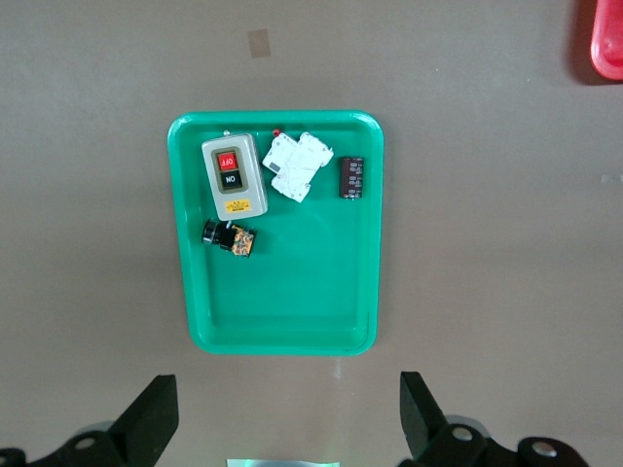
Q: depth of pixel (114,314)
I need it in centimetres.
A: Maybe 56.2cm.
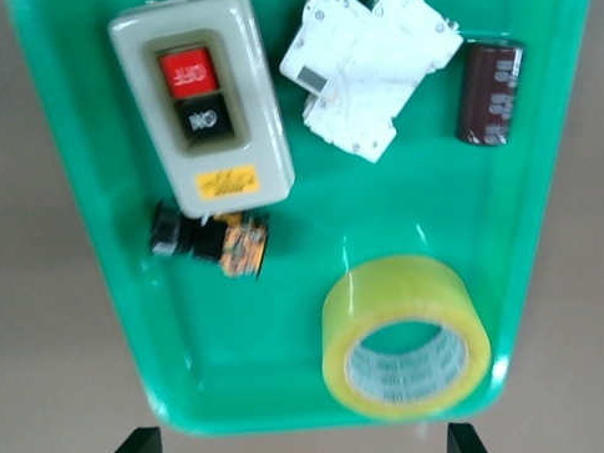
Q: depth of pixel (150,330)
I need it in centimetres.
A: Maybe 32.3cm.
